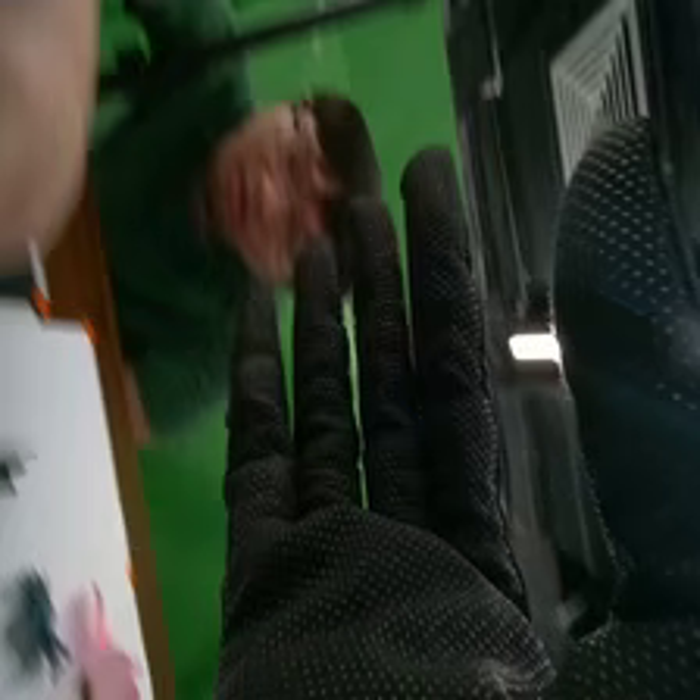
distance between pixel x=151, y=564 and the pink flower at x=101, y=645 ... 130mm
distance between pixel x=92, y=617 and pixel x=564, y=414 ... 2529mm
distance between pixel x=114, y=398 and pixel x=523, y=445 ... 2612mm
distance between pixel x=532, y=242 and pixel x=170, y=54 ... 2427mm
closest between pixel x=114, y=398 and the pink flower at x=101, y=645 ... the pink flower at x=101, y=645
